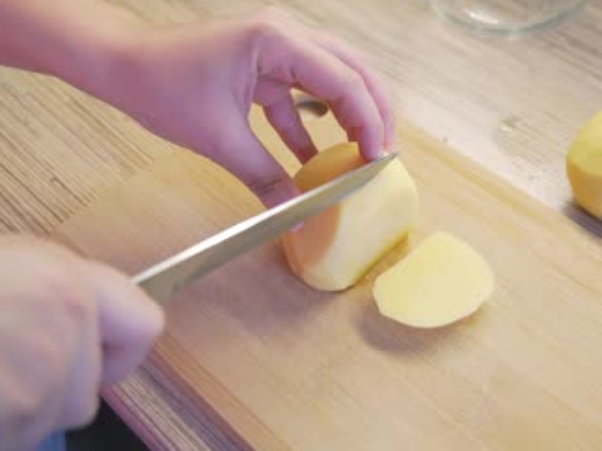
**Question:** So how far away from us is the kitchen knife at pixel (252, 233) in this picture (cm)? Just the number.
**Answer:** 53.6

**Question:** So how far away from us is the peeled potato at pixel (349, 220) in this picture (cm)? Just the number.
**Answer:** 59.1

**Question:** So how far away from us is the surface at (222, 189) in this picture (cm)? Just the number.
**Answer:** 66.0

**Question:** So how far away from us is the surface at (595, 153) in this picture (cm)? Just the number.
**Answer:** 62.1

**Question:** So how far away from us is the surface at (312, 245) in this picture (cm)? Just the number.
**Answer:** 59.6

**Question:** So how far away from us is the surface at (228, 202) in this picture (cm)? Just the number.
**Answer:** 65.4

